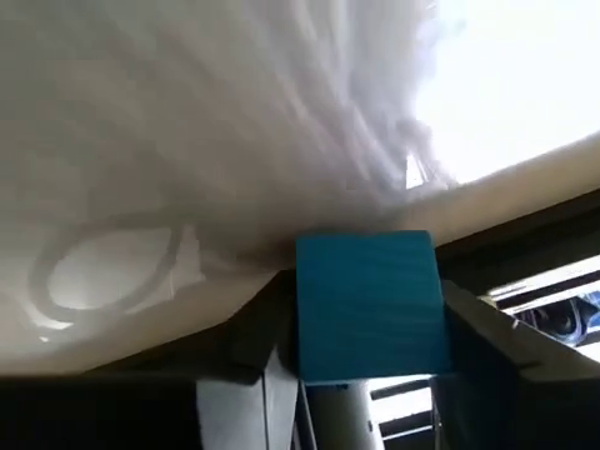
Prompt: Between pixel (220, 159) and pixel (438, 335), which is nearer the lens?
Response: pixel (220, 159)

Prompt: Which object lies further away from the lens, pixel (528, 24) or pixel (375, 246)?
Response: pixel (375, 246)

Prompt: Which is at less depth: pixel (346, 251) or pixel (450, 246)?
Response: pixel (346, 251)

